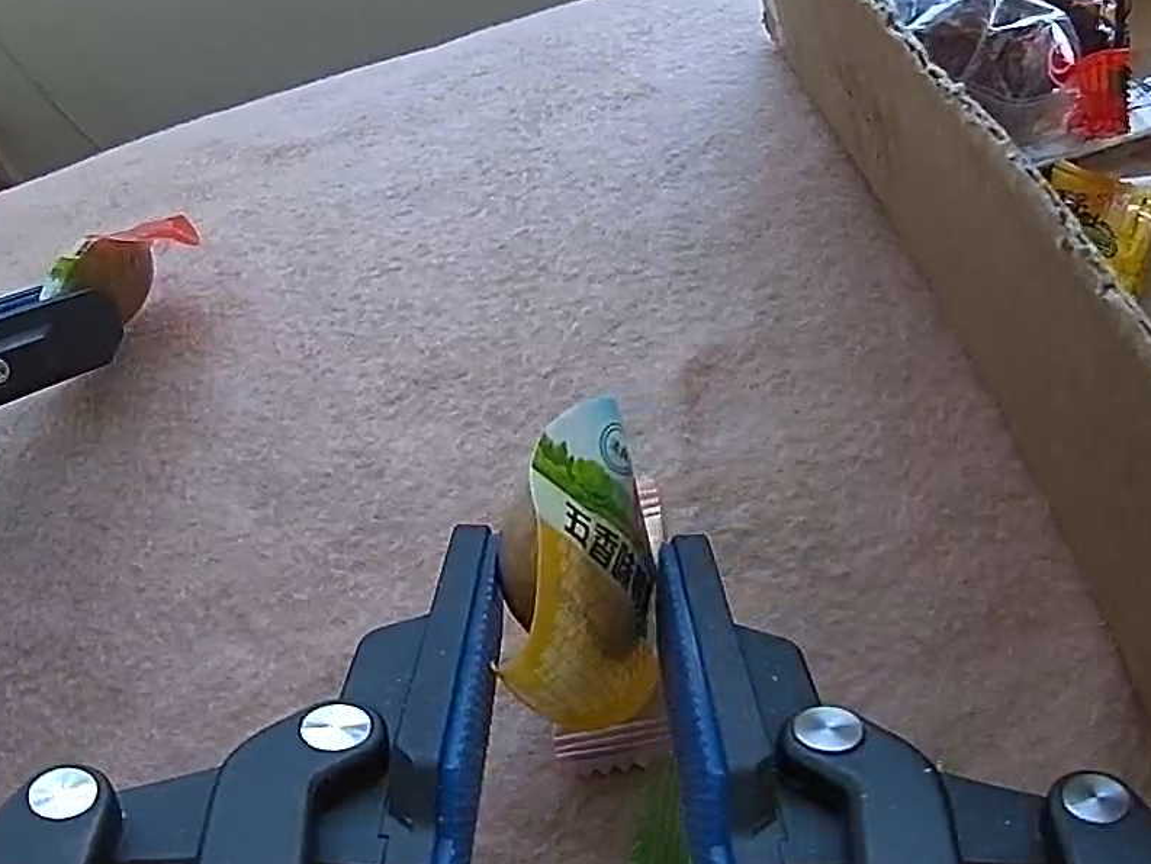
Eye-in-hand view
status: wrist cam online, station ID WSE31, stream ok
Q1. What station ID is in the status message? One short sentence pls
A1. The station ID is WSE31.

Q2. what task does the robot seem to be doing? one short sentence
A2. It seems to be picking up small wrapped snacks, perhaps to put them in the box.

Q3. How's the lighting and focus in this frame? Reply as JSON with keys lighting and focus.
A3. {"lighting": "adequate, looks like daylight", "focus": "mostly clear, slightly soft"}

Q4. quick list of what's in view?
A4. gripper jaws, wrapped snacks, second gripper tip, cardboard box, pinkish cloth

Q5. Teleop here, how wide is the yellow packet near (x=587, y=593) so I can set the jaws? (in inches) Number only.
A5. 0.7

